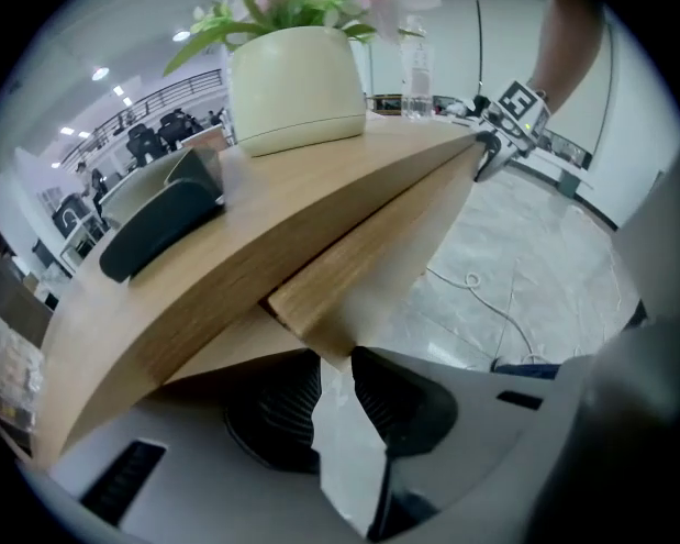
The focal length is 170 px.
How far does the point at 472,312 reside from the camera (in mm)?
448

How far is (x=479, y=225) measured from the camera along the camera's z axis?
68.7 centimetres

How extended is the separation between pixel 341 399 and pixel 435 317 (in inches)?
14.14

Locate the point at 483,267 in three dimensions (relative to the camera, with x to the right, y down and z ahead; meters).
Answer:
(0.567, -0.015, 0.536)

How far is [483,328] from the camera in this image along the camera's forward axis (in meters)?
0.41

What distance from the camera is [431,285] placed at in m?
0.53

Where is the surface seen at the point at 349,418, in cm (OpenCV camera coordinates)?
(2.4, 36.0, 33.2)

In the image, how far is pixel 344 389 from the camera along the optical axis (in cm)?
38.2

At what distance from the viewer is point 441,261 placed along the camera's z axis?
0.58 m

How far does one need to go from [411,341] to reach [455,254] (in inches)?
16.19

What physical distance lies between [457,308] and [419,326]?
0.500 ft

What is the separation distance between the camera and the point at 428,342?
16.57 inches

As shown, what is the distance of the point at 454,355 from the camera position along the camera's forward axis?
38.3 centimetres

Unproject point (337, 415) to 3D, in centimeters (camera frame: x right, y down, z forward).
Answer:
(-0.5, 35.9, 33.9)

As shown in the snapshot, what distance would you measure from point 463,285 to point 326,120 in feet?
2.06

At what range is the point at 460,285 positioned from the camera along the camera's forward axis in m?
0.51

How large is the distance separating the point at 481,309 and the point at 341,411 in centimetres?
52.8

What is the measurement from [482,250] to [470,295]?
0.27m
